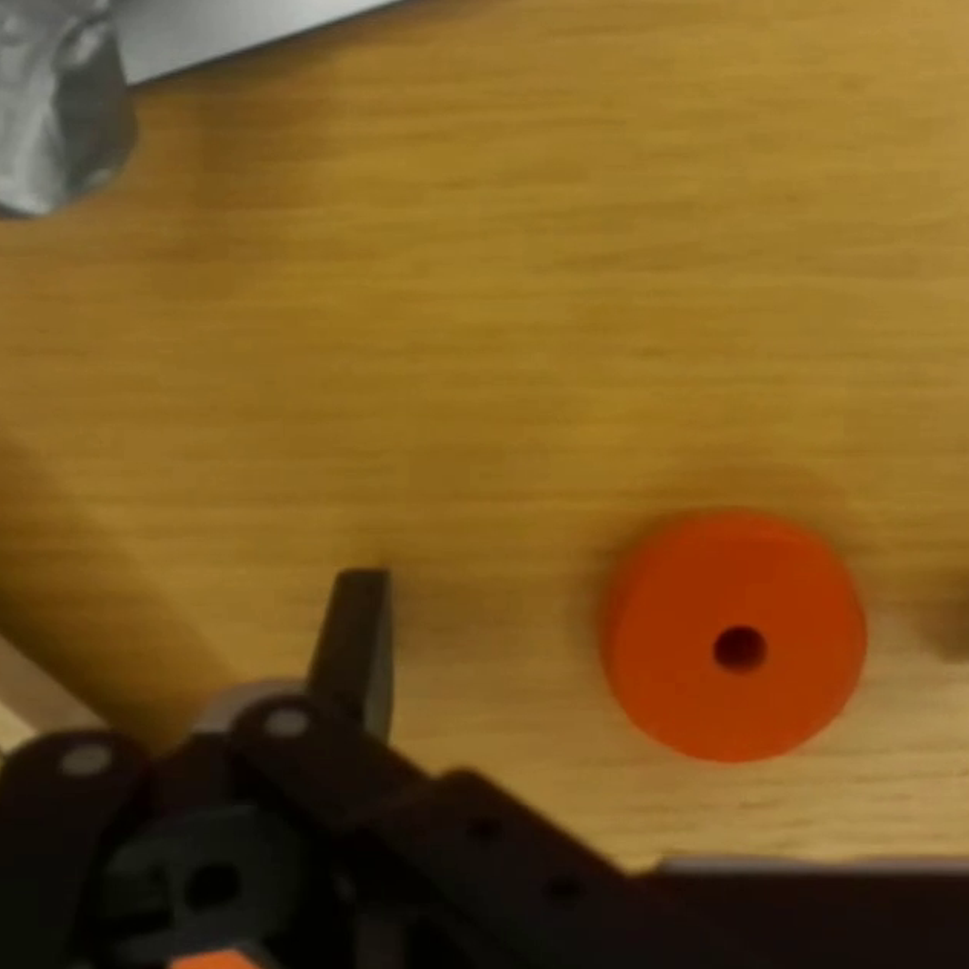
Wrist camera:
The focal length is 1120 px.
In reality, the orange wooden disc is 1.5 inches wide.
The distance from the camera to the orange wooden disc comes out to 6.4 inches.
